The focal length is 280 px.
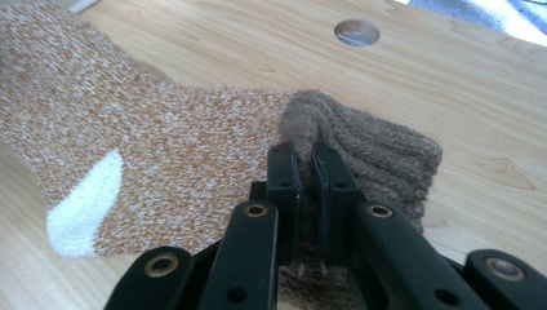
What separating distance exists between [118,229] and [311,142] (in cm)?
10.9

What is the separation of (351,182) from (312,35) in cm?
26.7

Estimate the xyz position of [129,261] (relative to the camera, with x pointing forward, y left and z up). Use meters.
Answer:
(0.183, 0.094, -0.070)

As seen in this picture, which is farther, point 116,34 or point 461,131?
point 116,34

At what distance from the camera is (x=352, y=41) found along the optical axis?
0.301 meters

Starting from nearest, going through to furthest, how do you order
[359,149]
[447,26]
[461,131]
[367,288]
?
[367,288]
[359,149]
[461,131]
[447,26]

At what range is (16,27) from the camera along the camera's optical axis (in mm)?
178

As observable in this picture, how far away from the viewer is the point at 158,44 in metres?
0.303

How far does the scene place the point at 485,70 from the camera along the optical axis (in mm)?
273

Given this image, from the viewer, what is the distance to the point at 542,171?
21.3 centimetres

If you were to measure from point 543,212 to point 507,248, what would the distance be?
43 millimetres

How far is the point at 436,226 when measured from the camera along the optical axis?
191 millimetres

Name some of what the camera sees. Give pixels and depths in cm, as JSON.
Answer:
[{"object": "cuff", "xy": [379, 151], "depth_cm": 13.7}]

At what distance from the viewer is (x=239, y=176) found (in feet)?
0.519

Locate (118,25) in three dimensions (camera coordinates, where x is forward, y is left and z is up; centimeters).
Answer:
(32.4, 18.1, 15.1)

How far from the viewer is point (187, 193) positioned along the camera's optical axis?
0.500 feet

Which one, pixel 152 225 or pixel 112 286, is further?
pixel 112 286

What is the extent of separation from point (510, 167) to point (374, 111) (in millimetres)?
110
